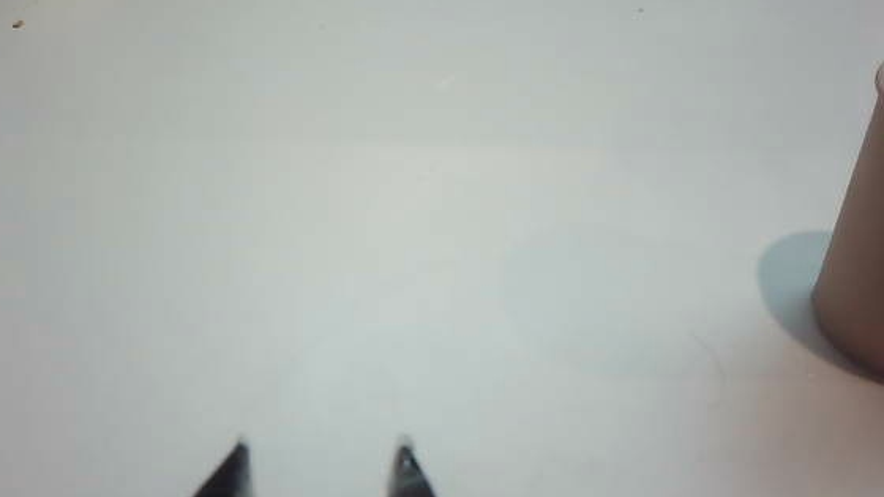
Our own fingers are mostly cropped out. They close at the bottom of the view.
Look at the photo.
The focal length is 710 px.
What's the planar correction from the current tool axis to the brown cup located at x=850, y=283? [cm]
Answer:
The gripper should go 16.2 cm to the right and 6.7 cm down.
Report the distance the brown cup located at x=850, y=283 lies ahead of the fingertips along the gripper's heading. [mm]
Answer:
Estimated 133 mm.
